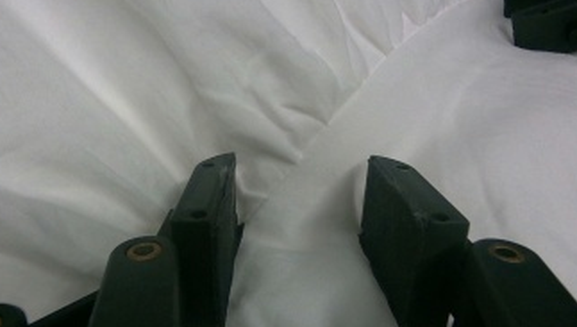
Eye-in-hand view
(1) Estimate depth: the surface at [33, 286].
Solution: Close to 9.3 cm.
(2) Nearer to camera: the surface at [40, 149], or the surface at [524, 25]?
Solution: The surface at [40, 149] is closer to the camera.
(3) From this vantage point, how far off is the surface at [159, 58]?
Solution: Roughly 13.0 cm from the viewpoint.
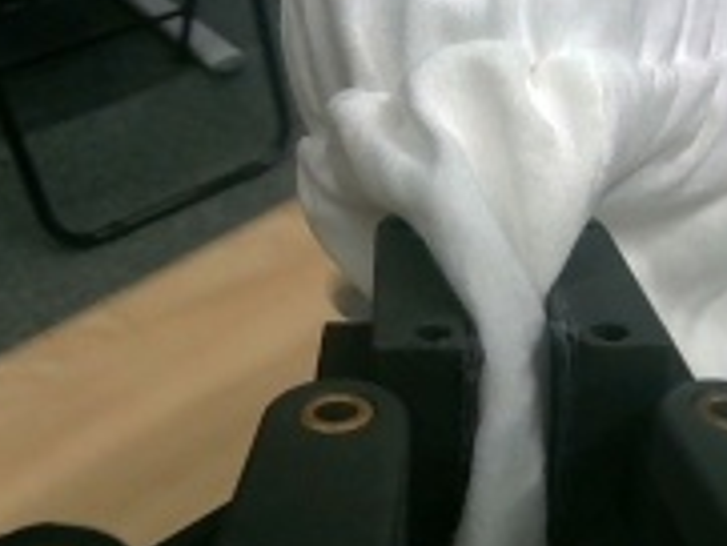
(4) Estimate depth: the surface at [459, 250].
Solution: Close to 9.5 cm.
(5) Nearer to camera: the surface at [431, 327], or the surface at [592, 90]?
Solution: The surface at [431, 327] is closer to the camera.
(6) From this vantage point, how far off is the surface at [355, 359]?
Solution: Roughly 9.3 cm from the viewpoint.
